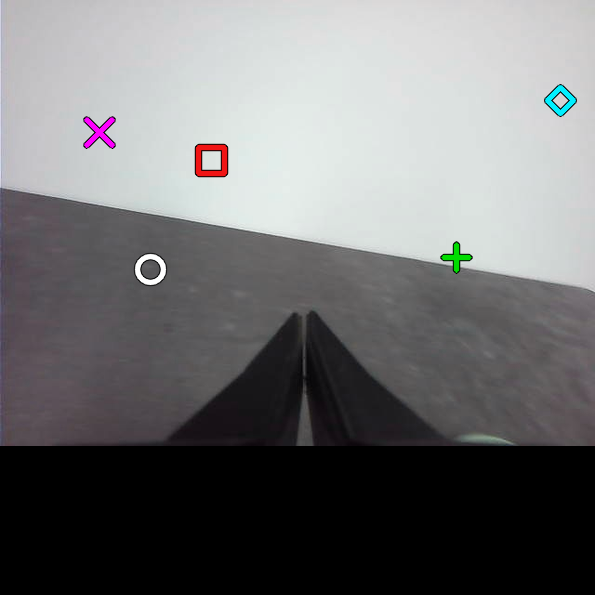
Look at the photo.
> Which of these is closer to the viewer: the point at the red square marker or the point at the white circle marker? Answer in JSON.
{"estimate": "point at the white circle marker"}
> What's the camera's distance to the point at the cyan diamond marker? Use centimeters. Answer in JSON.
{"estimate_cm": 79.2}
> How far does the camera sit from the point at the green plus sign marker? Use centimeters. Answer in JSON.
{"estimate_cm": 93.6}
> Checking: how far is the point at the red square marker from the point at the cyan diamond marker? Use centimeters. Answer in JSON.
{"estimate_cm": 65.0}
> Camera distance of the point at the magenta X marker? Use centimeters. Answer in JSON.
{"estimate_cm": 64.4}
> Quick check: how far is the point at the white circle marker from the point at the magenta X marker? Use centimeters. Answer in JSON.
{"estimate_cm": 22.9}
